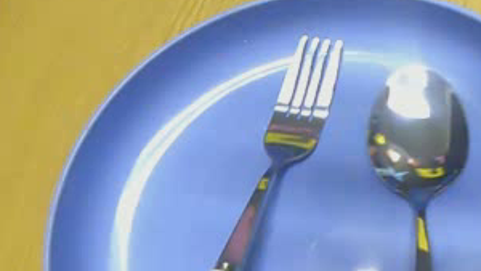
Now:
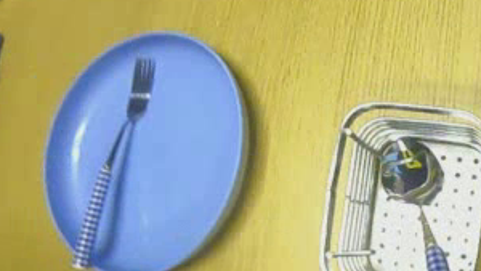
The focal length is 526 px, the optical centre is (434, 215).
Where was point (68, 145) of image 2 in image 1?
[111, 185]
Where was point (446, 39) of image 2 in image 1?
out of view
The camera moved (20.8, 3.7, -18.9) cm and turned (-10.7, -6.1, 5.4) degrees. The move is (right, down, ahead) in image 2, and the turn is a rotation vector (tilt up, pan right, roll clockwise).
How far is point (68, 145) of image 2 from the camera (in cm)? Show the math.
In image 1: (111, 185)
Lens distortion: too large to triangulate
Depth ≈ 37.5 cm
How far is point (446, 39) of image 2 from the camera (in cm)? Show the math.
In image 1: out of view, so can't triangulate
Depth ≈ 35.6 cm
